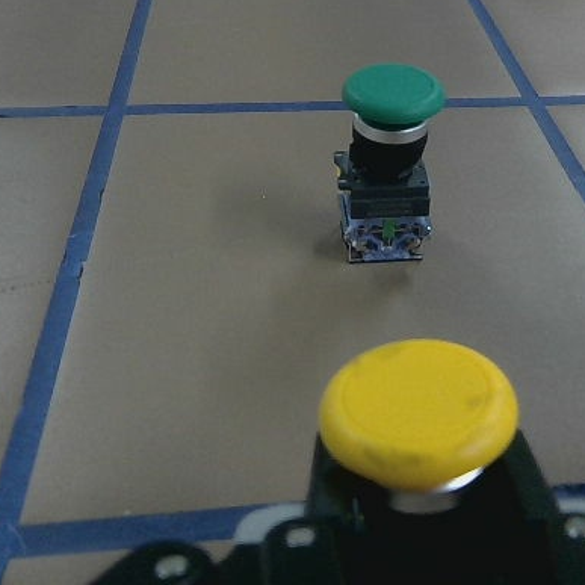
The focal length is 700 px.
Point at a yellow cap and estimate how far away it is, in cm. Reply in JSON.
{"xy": [419, 411], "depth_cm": 13.7}
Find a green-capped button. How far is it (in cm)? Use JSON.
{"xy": [392, 94], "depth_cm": 25.8}
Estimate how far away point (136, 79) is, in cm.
41.3
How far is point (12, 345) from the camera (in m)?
0.258
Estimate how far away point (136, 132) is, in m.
0.370
